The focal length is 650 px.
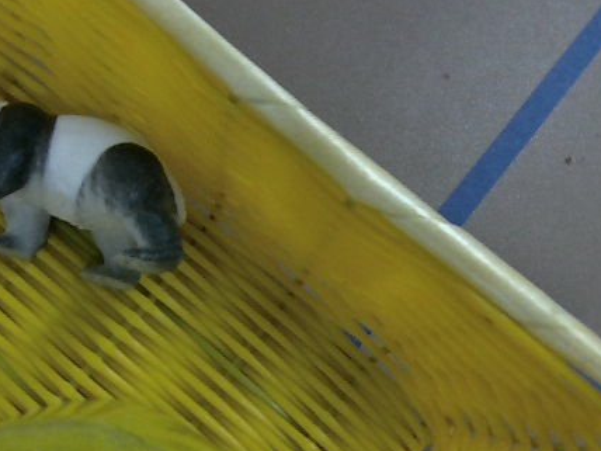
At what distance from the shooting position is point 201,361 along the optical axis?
0.665ft

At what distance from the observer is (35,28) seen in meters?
0.193

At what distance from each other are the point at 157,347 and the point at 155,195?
0.180ft

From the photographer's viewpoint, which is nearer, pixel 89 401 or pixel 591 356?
pixel 591 356

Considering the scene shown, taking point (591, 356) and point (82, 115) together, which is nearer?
point (591, 356)

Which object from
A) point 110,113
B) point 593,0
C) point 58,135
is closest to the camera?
point 58,135

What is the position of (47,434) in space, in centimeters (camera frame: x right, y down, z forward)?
(-5.6, 4.6, 13.9)

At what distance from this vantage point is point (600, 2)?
0.262m

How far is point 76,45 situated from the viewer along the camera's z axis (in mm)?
186

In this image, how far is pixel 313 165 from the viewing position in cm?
16.0

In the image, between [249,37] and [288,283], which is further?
[249,37]

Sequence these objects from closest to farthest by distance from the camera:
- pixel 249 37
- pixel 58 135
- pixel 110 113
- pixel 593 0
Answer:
1. pixel 58 135
2. pixel 110 113
3. pixel 249 37
4. pixel 593 0

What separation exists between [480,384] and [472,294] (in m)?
0.036

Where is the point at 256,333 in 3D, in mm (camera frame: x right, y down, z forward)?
(-14, 35, 210)

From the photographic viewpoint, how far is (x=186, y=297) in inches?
8.06

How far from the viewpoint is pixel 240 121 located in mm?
165

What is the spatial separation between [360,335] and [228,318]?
4.2 centimetres

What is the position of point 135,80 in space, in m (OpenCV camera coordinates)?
(-0.047, -0.041, 0.182)

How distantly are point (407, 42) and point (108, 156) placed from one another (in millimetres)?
124

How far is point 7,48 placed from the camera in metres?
0.205

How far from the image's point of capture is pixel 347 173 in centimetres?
15.6

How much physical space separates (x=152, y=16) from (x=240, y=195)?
0.057 metres

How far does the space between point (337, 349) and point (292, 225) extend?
4.9cm
